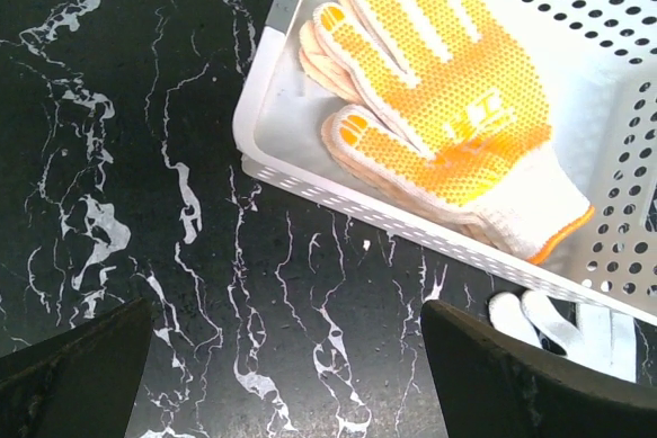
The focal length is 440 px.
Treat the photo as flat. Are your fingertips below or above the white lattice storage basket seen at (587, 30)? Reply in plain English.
In the photo, the fingertips are below the white lattice storage basket seen at (587, 30).
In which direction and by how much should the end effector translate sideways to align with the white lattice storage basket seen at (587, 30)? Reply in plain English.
Roughly 22.2 centimetres right for the white lattice storage basket.
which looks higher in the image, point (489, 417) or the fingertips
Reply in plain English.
In the image, the fingertips appear higher than point (489, 417).
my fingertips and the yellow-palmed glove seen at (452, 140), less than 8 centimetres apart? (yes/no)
no
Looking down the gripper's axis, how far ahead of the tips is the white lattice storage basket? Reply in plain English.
Around 25.6 centimetres forward.
